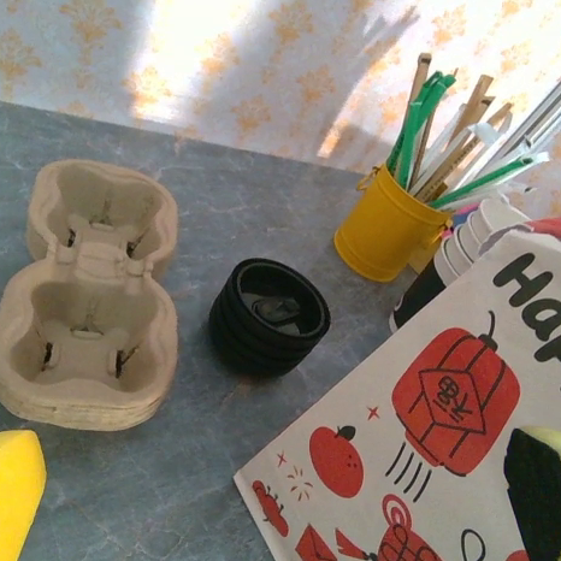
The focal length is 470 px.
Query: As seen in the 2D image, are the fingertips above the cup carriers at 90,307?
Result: No.
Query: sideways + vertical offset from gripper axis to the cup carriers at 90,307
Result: Left by 0.123 m; down by 0.086 m.
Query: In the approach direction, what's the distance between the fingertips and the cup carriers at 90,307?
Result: 0.209 m.
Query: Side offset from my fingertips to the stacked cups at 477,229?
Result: Right by 0.180 m.
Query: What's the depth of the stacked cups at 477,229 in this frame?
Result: 0.413 m.
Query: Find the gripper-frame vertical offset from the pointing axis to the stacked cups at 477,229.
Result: Down by 0.069 m.
